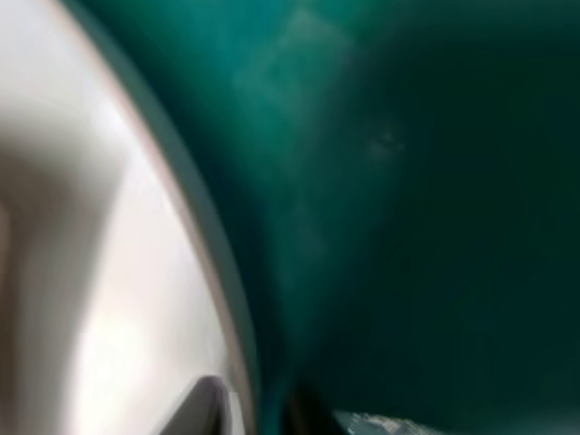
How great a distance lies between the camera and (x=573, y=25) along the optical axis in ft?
0.248

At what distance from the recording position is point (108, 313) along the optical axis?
0.111 metres

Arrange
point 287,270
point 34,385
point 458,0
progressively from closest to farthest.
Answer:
point 458,0, point 287,270, point 34,385

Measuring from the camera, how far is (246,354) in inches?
4.09

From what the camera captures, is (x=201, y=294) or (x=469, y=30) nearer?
(x=469, y=30)

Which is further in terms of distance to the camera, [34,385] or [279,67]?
[34,385]

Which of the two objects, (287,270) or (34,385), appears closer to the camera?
(287,270)

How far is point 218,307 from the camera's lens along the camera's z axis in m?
0.102

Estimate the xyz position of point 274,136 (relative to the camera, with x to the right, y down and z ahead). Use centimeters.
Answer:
(-0.3, -1.3, 9.3)

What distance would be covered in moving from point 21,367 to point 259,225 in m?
0.062

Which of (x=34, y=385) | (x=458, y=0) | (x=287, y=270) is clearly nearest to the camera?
(x=458, y=0)

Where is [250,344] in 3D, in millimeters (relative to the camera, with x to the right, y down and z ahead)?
(-7, 22, 104)

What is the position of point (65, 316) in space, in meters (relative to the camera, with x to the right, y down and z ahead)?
(-0.043, 0.019, 0.115)

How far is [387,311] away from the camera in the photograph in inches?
3.74

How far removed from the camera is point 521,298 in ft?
0.287

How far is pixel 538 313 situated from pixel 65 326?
0.273ft

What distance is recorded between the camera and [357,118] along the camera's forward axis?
3.47 inches

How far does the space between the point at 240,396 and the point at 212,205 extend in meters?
0.033

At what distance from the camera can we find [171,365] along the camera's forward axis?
0.361 feet

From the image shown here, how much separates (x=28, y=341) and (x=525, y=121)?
9.9cm

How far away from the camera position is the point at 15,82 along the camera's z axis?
105 mm

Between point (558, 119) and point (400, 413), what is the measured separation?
5.1 cm

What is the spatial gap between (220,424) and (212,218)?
3.3 centimetres
